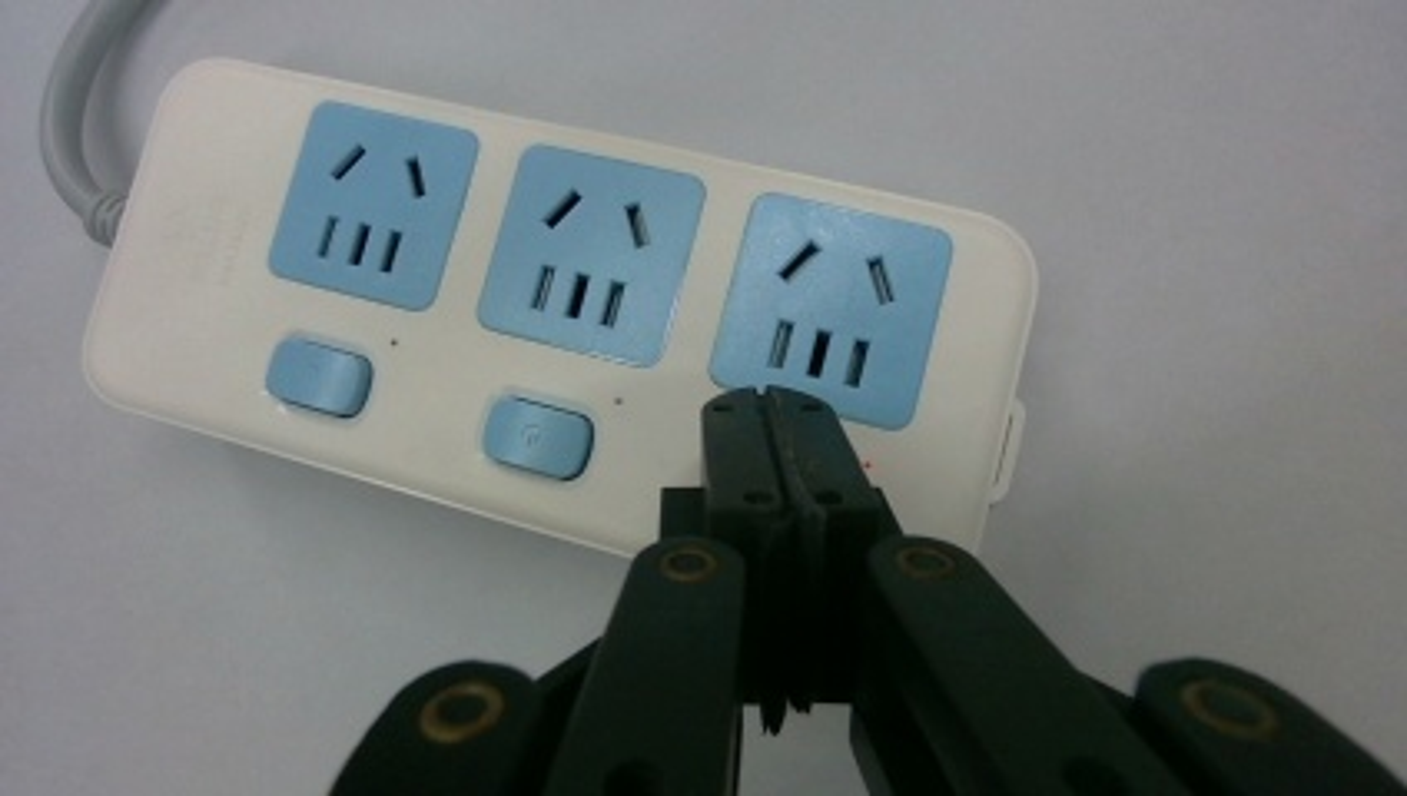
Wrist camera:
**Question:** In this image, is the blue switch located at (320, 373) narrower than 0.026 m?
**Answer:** yes

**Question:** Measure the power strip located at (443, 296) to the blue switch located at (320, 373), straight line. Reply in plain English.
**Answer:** 0.026 m

